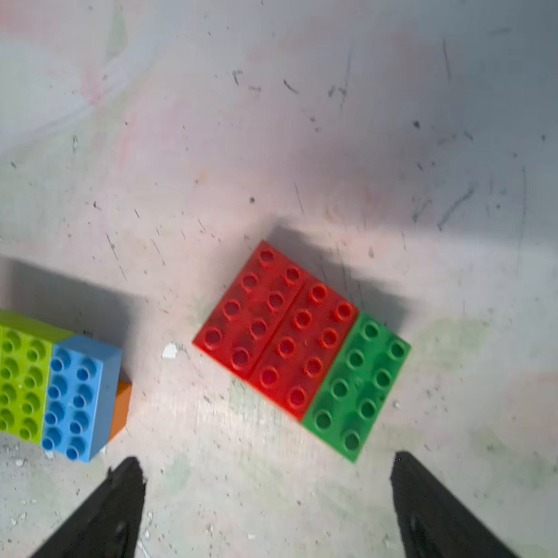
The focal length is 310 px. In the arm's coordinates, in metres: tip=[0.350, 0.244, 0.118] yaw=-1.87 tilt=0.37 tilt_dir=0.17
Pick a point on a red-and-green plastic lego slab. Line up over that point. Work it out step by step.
Red-and-green plastic lego slab: pixel (302, 348)
Going straight down, the gripper lands at: (283, 379)
Offset right in the image ~ 0.009 m
Offset up in the image ~ 0.011 m
Image right, in the arm's axes = (cos(yaw), sin(yaw)) = (cos(-1.87), sin(-1.87)) = (-0.295, -0.956)
Image up, in the arm's axes = (-sin(yaw), cos(yaw)) = (0.956, -0.295)
Move = offset right * image right + offset up * image up = 0.009 * (-0.295, -0.956) + 0.011 * (0.956, -0.295) = (0.008, -0.012) m
New position = tip + move = (0.350, 0.244) + (0.008, -0.012) = (0.358, 0.232) m
Length of the move = sqrt(0.008**2 + (-0.012)**2) = 0.014 m
Lined up to begin with (within 0.02 m)? 0.014 < 0.02, so yes
